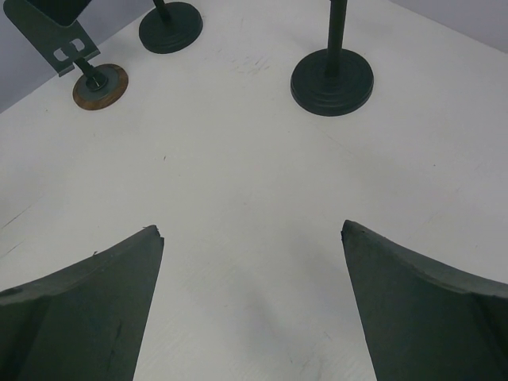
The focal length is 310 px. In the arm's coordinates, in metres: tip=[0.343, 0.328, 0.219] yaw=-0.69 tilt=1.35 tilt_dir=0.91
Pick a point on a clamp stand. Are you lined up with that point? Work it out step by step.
Clamp stand: at (332, 81)
Where the gripper would land, going straight down: (281, 295)
Offset right in the picture ≈ 0.082 m
Offset up in the picture ≈ 0.271 m
Picture right, in the arm's axes = (cos(yaw), sin(yaw)) = (cos(-0.69), sin(-0.69)) = (0.771, -0.637)
Picture up, in the arm's axes = (-sin(yaw), cos(yaw)) = (0.637, 0.771)
Move = offset right × picture right + offset up × picture up = 0.082 × (0.771, -0.637) + 0.271 × (0.637, 0.771) = (0.236, 0.157) m
Target = tip + move = (0.343, 0.328) + (0.236, 0.157) = (0.579, 0.485) m
Distance to move = √(0.236² + 0.157²) = 0.283 m
Lined up (within 0.02 m)? 0.283 ≥ 0.02, so no
